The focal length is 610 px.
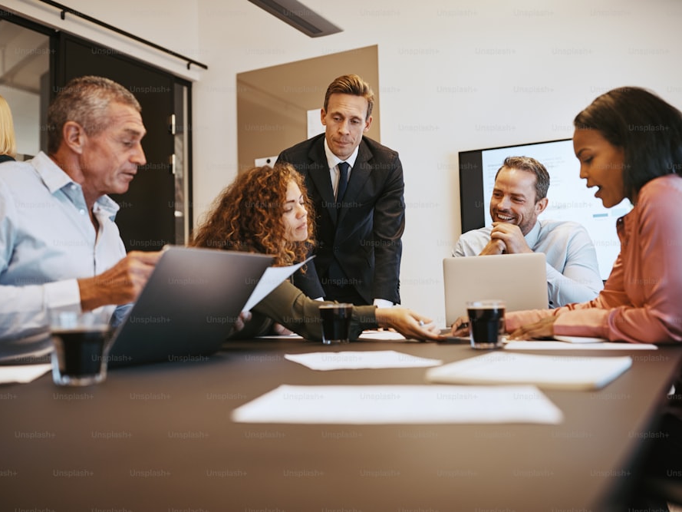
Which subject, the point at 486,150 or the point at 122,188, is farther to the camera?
the point at 486,150

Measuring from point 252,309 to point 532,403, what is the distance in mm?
1172

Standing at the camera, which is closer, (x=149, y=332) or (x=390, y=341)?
(x=149, y=332)

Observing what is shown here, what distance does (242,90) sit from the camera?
484cm

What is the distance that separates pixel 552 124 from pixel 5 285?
3.17 metres

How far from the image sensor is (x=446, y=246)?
13.2ft

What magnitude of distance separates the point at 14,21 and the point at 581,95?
3.43 m

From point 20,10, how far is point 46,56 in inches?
13.2

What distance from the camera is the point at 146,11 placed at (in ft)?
14.9

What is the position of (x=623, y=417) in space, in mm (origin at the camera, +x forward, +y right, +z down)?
(629, 290, 165)

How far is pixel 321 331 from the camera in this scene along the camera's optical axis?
165 centimetres

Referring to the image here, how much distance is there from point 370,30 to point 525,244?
241 centimetres

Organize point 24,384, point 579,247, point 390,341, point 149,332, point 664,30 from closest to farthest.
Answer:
point 24,384, point 149,332, point 390,341, point 579,247, point 664,30

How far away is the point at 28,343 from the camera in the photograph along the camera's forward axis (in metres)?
1.33

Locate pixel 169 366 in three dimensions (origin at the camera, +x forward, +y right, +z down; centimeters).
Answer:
(112, -31, 20)

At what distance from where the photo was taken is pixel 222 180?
16.1ft

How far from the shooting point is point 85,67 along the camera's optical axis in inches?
161

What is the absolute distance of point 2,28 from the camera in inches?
143

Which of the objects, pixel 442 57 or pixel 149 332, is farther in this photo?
pixel 442 57

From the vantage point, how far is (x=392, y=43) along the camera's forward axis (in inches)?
166

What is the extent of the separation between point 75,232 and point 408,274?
278 cm

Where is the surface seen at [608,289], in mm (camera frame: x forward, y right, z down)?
(1672, 731, 92)

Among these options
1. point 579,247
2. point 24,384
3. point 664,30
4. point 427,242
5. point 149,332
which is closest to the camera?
point 24,384
